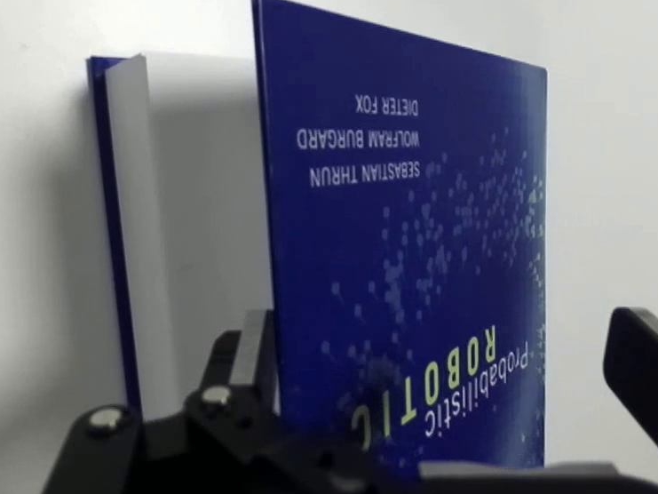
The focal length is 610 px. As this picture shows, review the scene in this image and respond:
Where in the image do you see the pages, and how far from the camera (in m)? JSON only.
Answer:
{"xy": [197, 181], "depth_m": 0.215}

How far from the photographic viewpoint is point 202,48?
0.764 ft

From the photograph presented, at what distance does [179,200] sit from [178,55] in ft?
0.175

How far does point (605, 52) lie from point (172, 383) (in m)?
0.336

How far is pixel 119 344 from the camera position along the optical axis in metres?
0.220

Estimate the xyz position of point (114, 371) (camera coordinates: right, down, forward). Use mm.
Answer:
(-79, 46, 220)

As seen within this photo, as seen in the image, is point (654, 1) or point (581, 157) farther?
point (654, 1)

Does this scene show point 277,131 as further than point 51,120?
No

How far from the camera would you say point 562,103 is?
367mm

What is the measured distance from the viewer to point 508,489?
87 millimetres

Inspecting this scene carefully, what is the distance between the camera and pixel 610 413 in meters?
0.426

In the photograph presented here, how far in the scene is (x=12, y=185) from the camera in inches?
7.79

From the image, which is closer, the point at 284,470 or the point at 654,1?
the point at 284,470

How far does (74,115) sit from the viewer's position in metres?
0.207

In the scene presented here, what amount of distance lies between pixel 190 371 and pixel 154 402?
2.1 centimetres

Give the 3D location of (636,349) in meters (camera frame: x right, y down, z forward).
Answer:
(0.076, 0.025, 0.151)

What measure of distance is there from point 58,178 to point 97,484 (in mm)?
142

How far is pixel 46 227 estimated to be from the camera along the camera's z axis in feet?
0.671
